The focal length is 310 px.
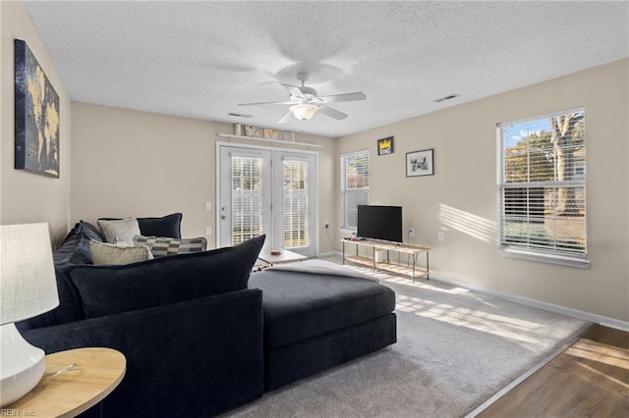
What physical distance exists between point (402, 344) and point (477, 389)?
68 cm

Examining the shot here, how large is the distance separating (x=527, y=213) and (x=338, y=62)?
2778 mm

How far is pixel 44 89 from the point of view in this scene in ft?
8.02

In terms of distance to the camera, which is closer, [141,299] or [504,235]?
[141,299]

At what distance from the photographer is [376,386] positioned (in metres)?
2.04

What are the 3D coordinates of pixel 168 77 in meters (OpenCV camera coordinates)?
(-1.53, -1.39, 3.30)

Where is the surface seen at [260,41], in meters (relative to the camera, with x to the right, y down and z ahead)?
(-0.44, -1.36, 2.56)

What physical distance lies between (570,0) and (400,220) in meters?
3.18

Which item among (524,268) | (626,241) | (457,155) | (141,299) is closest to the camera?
(141,299)

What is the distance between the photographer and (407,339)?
107 inches

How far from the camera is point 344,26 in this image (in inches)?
93.0

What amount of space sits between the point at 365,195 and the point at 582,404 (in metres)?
4.43

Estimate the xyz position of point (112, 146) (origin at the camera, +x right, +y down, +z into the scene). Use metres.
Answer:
(-2.80, -0.86, 4.35)

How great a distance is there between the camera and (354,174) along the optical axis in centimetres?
626

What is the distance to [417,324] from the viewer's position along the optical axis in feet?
9.97

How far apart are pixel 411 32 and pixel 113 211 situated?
14.0ft

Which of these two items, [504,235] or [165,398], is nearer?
[165,398]

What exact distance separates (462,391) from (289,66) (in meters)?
2.97

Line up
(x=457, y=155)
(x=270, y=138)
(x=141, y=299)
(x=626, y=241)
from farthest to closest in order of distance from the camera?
(x=270, y=138) > (x=457, y=155) > (x=626, y=241) > (x=141, y=299)

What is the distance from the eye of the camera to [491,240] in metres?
3.94

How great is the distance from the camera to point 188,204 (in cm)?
493

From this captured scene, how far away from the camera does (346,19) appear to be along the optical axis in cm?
226
